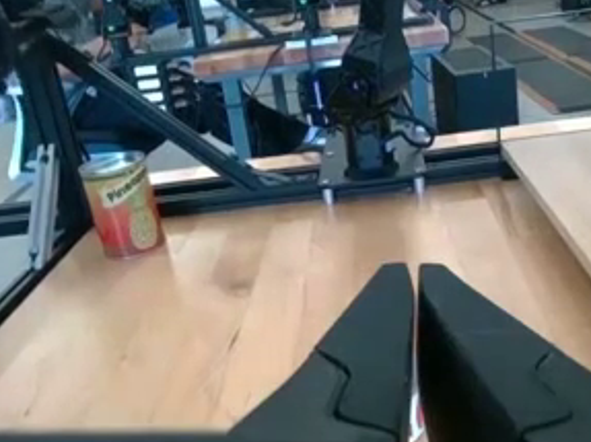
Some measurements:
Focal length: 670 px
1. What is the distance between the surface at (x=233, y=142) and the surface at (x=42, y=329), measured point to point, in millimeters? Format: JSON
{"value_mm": 1547}
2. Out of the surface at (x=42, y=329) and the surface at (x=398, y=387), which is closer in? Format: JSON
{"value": "surface at (x=398, y=387)"}
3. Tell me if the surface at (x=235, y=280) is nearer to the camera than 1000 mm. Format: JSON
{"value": true}
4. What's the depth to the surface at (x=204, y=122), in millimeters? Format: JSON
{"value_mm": 2169}
